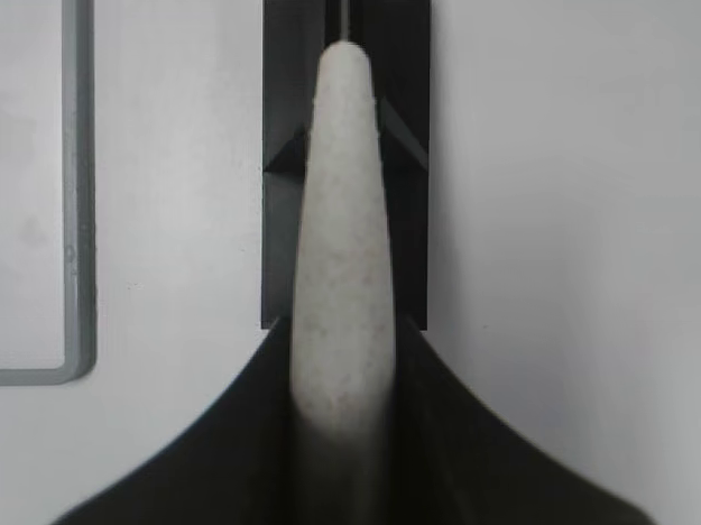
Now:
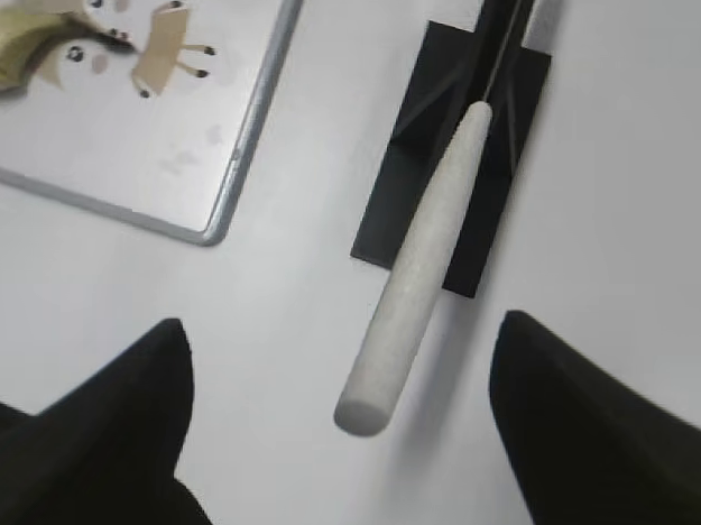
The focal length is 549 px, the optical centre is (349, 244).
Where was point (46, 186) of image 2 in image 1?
out of view
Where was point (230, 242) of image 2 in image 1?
[105, 360]
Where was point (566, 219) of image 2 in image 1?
[508, 200]
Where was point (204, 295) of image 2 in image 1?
[98, 438]
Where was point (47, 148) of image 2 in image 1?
out of view
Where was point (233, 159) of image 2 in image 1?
[68, 261]
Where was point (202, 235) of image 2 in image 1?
[65, 370]
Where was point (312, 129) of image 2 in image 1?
[159, 186]
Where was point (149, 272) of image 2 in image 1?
[18, 432]
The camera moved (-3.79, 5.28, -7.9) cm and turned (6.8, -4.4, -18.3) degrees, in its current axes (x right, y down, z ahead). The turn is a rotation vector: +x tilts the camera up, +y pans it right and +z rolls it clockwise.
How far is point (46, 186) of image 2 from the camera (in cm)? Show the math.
In image 1: out of view, so can't triangulate
Depth ≈ 35.6 cm
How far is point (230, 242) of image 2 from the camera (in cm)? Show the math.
In image 1: (105, 360)
Lens distortion: small
Without the rotation = (105, 360) rotated by (-6.8, 4.4, 18.3) degrees = (115, 348)
Parallax in x = 115 - 230 = -115 px
Pixels from centre = 115 - 349 = -234 px
Depth = (focal length * move right - pixels from centre * move ahead) / parallax = (549 * (-3.79) - (-234) * (-7.9)) / (-115) = (-2080.71 - 1848.6) / (-115) = -3929.31 / (-115) = 34.2 cm
